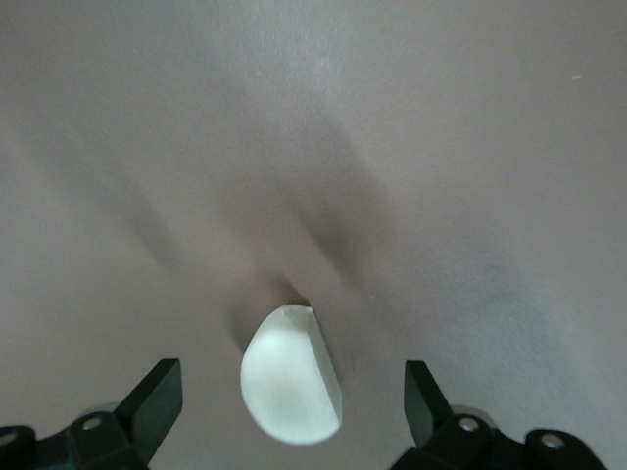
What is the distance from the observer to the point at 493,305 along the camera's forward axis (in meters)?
0.198

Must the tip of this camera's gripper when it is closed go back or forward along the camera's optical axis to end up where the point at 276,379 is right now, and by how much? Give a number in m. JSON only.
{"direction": "forward", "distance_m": 0.021}

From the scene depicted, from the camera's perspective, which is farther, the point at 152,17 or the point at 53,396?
the point at 53,396

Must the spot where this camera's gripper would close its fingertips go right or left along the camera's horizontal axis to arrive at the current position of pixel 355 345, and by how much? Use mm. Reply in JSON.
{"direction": "right", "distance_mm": 32}

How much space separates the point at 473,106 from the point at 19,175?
0.238m

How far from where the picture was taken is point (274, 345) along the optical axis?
0.184 metres

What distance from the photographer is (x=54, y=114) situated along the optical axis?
19.4cm

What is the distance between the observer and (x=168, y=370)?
0.139 meters

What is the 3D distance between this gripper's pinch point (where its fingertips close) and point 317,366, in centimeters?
2.4

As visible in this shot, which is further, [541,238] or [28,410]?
[28,410]

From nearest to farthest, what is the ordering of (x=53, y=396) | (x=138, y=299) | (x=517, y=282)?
(x=517, y=282) < (x=138, y=299) < (x=53, y=396)

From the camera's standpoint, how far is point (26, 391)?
9.42 inches

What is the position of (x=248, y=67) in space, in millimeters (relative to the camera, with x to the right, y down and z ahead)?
(-33, -82, 180)

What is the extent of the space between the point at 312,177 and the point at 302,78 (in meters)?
0.047

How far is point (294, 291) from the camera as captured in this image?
0.207 m

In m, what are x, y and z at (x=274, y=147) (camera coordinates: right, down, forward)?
(-0.021, -0.046, 0.188)

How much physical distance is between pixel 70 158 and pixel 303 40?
0.136 meters

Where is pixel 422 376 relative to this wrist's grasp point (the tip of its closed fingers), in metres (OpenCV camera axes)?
(0.048, -0.014, -0.031)

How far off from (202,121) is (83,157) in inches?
2.69

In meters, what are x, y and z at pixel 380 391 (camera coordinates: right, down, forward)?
(0.037, 0.087, 0.218)

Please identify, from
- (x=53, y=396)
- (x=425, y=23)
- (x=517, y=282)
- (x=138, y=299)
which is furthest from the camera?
(x=53, y=396)

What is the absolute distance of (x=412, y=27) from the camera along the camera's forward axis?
0.557 ft

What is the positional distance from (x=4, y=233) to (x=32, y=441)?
160mm

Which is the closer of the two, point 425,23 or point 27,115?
point 425,23

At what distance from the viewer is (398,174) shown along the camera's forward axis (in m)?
0.186

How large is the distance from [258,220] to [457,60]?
12.2 centimetres

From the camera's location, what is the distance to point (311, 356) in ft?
0.605
